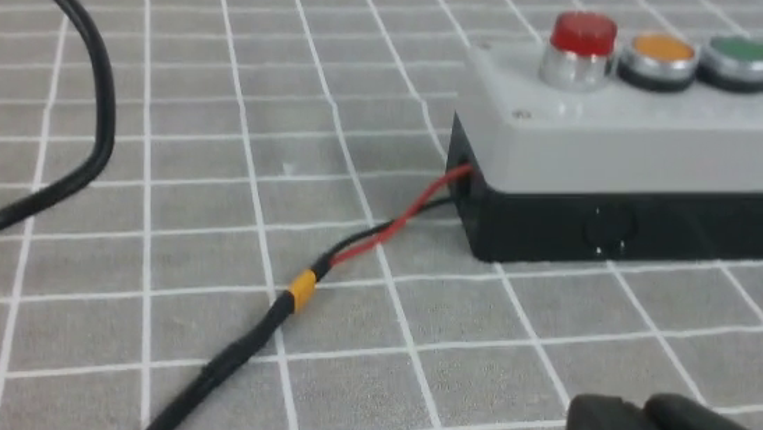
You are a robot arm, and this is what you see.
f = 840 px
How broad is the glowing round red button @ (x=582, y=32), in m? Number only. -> 0.02
